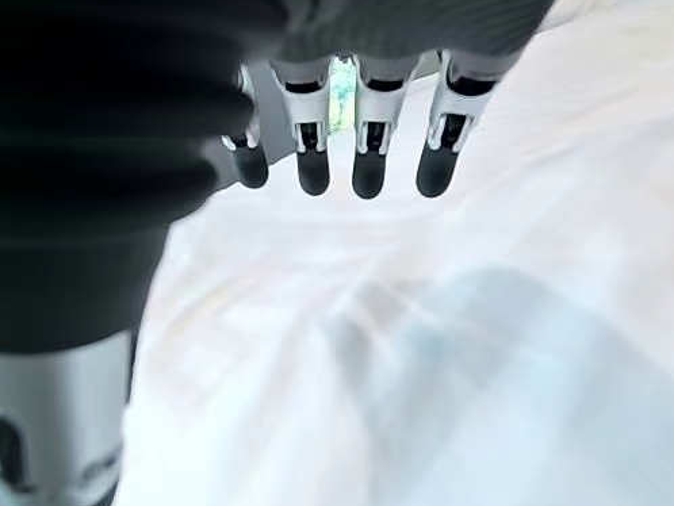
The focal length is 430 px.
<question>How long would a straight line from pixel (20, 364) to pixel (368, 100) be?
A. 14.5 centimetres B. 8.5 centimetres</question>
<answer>A. 14.5 centimetres</answer>
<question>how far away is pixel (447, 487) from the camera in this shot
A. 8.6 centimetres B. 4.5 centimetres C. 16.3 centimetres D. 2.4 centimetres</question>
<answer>C. 16.3 centimetres</answer>
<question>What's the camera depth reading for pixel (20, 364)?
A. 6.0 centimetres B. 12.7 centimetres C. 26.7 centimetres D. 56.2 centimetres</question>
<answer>A. 6.0 centimetres</answer>
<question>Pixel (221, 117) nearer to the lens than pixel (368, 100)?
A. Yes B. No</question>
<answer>A. Yes</answer>
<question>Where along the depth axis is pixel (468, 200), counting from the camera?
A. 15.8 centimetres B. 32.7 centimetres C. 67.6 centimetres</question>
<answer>B. 32.7 centimetres</answer>
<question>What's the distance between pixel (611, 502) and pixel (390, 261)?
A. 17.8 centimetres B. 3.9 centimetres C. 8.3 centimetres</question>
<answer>A. 17.8 centimetres</answer>
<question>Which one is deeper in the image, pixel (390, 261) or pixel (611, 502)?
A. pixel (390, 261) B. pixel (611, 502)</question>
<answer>A. pixel (390, 261)</answer>
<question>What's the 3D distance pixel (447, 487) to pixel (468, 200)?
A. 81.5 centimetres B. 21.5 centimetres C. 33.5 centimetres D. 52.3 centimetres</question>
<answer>B. 21.5 centimetres</answer>
